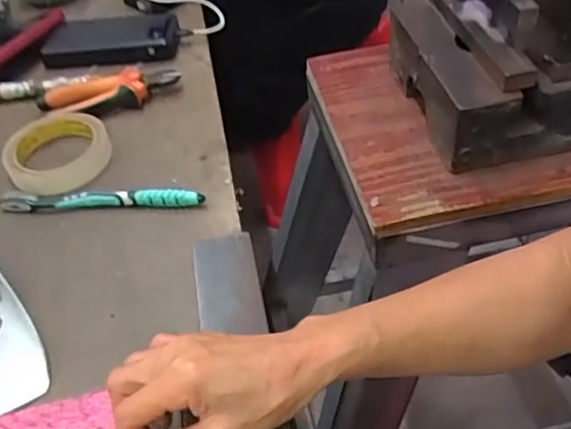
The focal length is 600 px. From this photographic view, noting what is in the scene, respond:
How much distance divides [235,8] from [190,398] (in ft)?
2.699

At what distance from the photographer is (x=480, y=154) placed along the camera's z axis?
57.8 cm

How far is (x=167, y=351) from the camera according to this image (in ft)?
1.163

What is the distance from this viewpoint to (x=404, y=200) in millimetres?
573

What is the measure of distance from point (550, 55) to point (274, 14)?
583mm

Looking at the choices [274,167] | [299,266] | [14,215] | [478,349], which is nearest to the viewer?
[478,349]

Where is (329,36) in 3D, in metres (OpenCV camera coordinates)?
(0.083, -0.334, 1.129)

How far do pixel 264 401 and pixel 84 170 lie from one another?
1.090 ft

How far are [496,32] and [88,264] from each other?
1.507 feet

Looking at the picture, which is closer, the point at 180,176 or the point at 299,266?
the point at 180,176

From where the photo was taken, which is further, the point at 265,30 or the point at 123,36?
the point at 265,30

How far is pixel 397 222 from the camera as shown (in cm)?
56.0

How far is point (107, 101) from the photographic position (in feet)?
2.121

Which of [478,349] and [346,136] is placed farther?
[346,136]

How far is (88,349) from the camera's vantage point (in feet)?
1.486

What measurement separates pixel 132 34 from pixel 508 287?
52.7 centimetres

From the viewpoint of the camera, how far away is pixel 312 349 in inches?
14.24

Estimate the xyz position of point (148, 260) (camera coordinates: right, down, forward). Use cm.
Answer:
(-11.3, 3.8, 50.8)

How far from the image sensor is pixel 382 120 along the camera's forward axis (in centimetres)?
65.7

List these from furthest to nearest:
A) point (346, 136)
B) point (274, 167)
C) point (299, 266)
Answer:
point (274, 167)
point (299, 266)
point (346, 136)

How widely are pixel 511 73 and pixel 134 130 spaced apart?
0.374 m

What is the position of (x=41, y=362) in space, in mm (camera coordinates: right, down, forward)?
(-174, 106, 438)

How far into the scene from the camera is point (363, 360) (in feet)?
1.205
